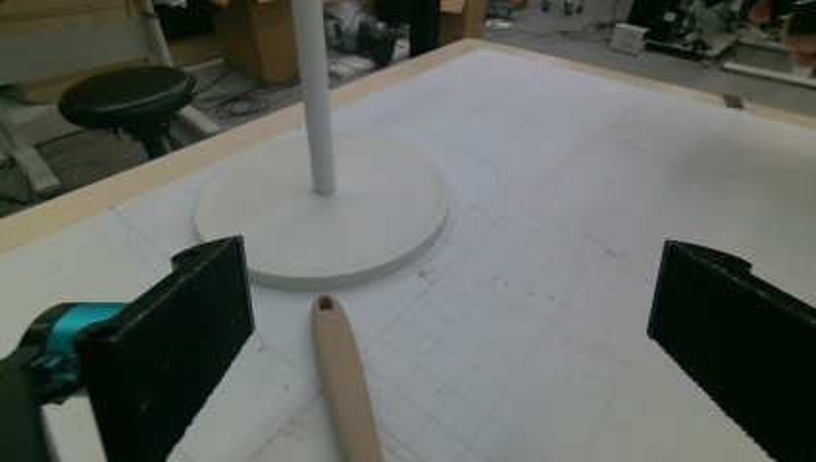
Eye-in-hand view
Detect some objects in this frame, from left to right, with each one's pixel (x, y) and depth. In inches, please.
1. black round stool: [141, 102], 39.8 in
2. cardboard box: [191, 51], 95.6 in
3. cardboard box: [256, 37], 82.3 in
4. beige handled utensil: [337, 357], 9.0 in
5. white round base stand: [389, 205], 13.4 in
6. white box: [630, 39], 105.5 in

